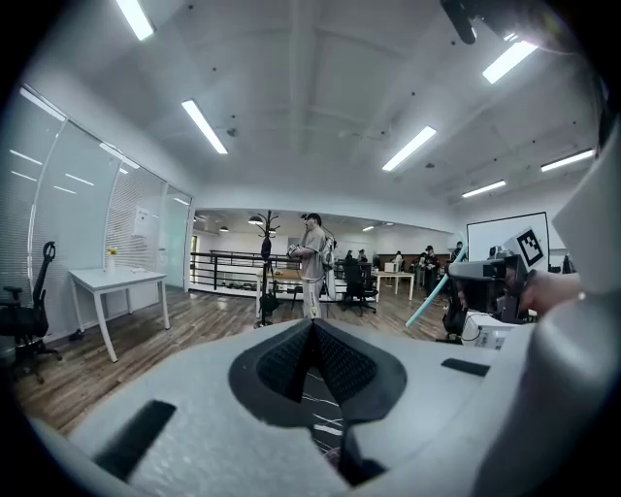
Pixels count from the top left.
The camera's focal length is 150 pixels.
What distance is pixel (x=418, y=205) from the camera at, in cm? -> 391.2 cm
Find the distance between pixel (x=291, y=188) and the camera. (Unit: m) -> 3.575 m
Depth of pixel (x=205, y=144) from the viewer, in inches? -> 101.2 in
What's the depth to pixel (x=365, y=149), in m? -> 3.001 m
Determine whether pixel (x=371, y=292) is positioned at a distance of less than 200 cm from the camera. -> nope
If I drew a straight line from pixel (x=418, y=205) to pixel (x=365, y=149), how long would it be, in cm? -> 250.2 cm
